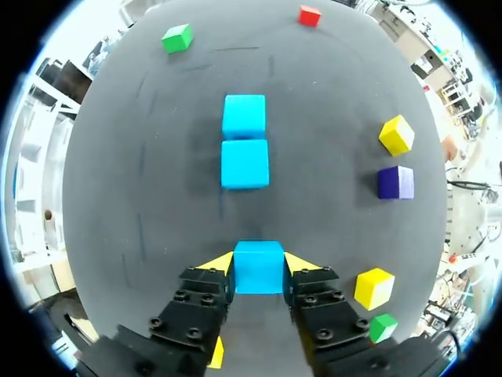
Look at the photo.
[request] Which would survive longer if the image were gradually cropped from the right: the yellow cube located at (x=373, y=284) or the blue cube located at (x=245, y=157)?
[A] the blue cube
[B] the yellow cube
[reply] A
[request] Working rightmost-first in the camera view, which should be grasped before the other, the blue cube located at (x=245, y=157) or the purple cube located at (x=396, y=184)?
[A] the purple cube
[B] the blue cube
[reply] A
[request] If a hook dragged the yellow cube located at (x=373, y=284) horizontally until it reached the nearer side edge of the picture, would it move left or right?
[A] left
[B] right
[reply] B
